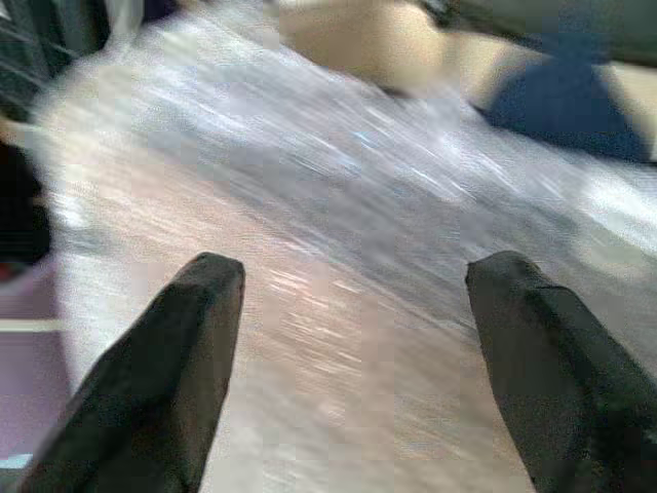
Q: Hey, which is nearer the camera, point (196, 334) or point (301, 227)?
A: Point (196, 334)
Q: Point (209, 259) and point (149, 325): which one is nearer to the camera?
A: Point (149, 325)
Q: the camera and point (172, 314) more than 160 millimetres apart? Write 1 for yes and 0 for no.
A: 0
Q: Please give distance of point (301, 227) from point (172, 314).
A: 72 millimetres
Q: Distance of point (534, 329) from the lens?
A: 70 millimetres
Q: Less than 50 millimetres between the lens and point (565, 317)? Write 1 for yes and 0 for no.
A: 0
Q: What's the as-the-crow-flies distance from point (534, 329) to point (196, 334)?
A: 56 millimetres
